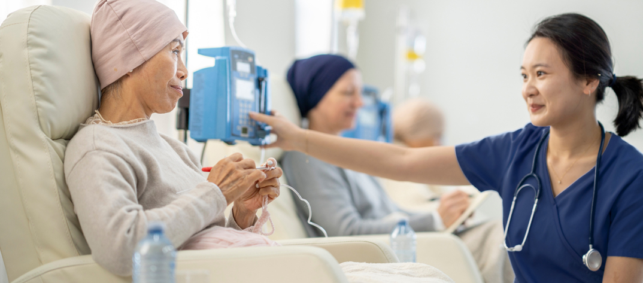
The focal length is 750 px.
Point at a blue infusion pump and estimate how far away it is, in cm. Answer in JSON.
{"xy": [229, 97], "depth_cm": 168.7}
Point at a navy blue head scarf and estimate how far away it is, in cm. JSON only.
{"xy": [315, 78], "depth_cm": 224.6}
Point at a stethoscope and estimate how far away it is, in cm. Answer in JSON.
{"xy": [591, 253], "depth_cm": 143.3}
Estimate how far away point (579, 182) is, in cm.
150.0
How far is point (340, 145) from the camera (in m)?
1.73
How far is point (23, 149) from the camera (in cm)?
124.9
